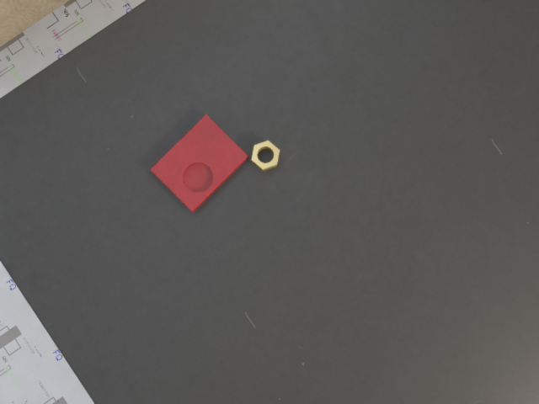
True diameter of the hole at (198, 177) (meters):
0.030
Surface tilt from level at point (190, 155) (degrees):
0
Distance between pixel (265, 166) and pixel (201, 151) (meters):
0.066
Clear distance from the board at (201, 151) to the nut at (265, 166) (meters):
0.004
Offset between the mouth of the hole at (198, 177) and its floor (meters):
0.004
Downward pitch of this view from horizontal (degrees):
84
